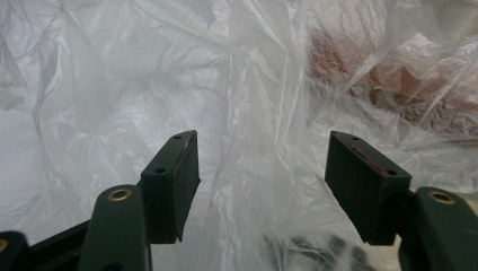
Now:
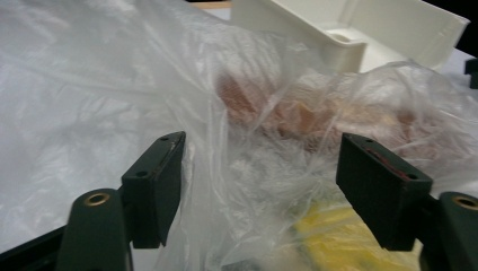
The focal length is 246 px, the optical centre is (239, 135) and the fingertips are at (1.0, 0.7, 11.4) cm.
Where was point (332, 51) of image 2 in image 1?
[454, 13]
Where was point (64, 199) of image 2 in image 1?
[143, 141]
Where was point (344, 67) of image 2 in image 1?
[467, 31]
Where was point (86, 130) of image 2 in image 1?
[164, 79]
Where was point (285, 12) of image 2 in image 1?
out of view
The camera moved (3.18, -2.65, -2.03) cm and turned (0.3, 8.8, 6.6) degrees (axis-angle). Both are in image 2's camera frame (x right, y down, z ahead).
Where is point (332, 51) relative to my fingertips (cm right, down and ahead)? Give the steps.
In image 1: (454, 13)
Lens distortion: small
With the camera's turn undone = (454, 13) rotated by (-0.3, -8.8, -6.6) degrees = (381, 8)
Shift in x = 381 − 332 = 49 px
Pixels from centre = 381 − 239 = 142 px
Depth = (focal length × move right − pixels from centre × move ahead) ÷ shift = (246 × 3.18 − 142 × (-2.03)) ÷ 49 = (782.28 − (-288.26)) ÷ 49 = 1070.54 ÷ 49 = 21.8 cm
Right of the camera = (x − centre x) × depth ÷ focal length = (332 − 239) × 21.8 ÷ 246 = 8.2 cm
Down from the camera = (y − centre y) × depth ÷ focal length = (51 − 135) × 21.8 ÷ 246 = -7.4 cm
From the fingertips = (right, down, depth) − fingertips = (8.2, -7.4, 21.8) − (1.0, 0.7, 11.4) = (7.2, -8.1, 10.4) cm
Is that point where the fingertips would close? no
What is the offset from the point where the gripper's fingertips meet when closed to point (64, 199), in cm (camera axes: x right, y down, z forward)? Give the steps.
In image 1: (143, 141)
Lens distortion: small
With the camera's turn undone = (143, 141) rotated by (-0.3, -8.8, -6.6) degrees = (98, 157)
Shift in y = 157 − 199 = -42 px
Pixels from centre = 157 − 135 = 22 px
Depth = (focal length × move down − pixels from centre × move ahead) ÷ shift = (246 × (-2.65) − 22 × (-2.03)) ÷ (-42) = (-651.9 − (-44.66)) ÷ (-42) = -607.24 ÷ (-42) = 14.5 cm
Right of the camera = (x − centre x) × depth ÷ focal length = (64 − 239) × 14.5 ÷ 246 = -10.3 cm
Down from the camera = (y − centre y) × depth ÷ focal length = (199 − 135) × 14.5 ÷ 246 = 3.8 cm
From the fingertips = (right, down, depth) − fingertips = (-10.3, 3.8, 14.5) − (1.0, 0.7, 11.4) = (-11.3, 3.1, 3.1) cm
Is that point where the fingertips would close? no
